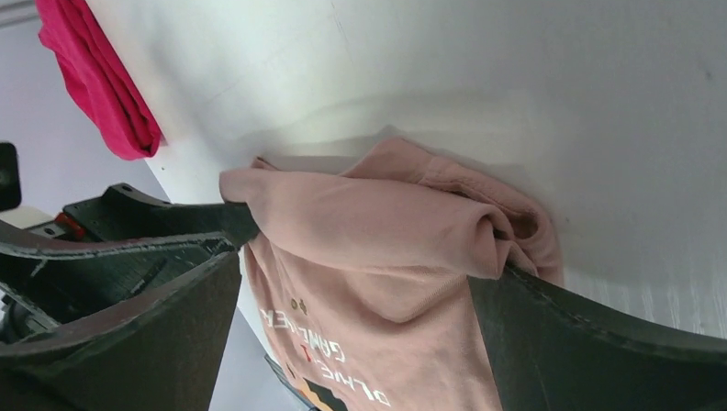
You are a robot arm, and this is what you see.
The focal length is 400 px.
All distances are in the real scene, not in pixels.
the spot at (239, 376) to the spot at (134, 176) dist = 427 millimetres
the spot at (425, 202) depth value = 137 millimetres
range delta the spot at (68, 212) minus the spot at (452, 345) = 115 millimetres
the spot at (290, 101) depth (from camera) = 202 millimetres
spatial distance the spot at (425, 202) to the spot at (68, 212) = 264 millimetres
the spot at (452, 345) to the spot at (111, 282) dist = 173 millimetres
